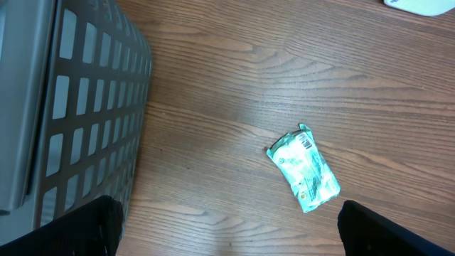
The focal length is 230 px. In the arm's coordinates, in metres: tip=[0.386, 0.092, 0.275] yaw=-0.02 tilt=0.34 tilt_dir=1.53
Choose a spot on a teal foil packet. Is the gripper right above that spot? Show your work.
Teal foil packet: pixel (293, 153)
Going straight down, the gripper lands at: (227, 129)
Offset right in the picture ≈ 0.103 m
Offset up in the picture ≈ -0.034 m
Picture right, in the arm's axes = (cos(yaw), sin(yaw)) = (cos(-0.02), sin(-0.02)) = (1.000, -0.020)
Picture up, in the arm's axes = (-sin(yaw), cos(yaw)) = (0.020, 1.000)
Move = offset right * picture right + offset up * picture up = 0.103 * (1.000, -0.020) + (-0.034) * (0.020, 1.000) = (0.102, -0.036) m
Goal = tip + move = (0.386, 0.092) + (0.102, -0.036) = (0.488, 0.056) m
Length of the move = sqrt(0.102^2 + (-0.036)^2) = 0.108 m
Lined up (within 0.02 m)? 0.108 >= 0.02, so no
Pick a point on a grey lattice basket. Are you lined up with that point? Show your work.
Grey lattice basket: pixel (97, 80)
Going straight down, the gripper lands at: (227, 129)
Offset right in the picture ≈ -0.098 m
Offset up in the picture ≈ 0.060 m
Picture right, in the arm's axes = (cos(yaw), sin(yaw)) = (cos(-0.02), sin(-0.02)) = (1.000, -0.020)
Picture up, in the arm's axes = (-sin(yaw), cos(yaw)) = (0.020, 1.000)
Move = offset right * picture right + offset up * picture up = -0.098 * (1.000, -0.020) + 0.060 * (0.020, 1.000) = (-0.097, 0.062) m
Goal = tip + move = (0.386, 0.092) + (-0.097, 0.062) = (0.289, 0.154) m
Length of the move = sqrt((-0.097)^2 + 0.062^2) = 0.115 m
Lined up (within 0.02 m)? 0.115 >= 0.02, so no
